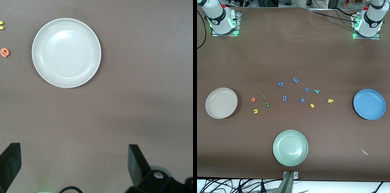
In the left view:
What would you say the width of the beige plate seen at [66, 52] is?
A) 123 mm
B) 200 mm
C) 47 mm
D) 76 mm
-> B
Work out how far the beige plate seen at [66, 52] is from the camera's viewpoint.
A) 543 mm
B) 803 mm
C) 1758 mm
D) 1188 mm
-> A
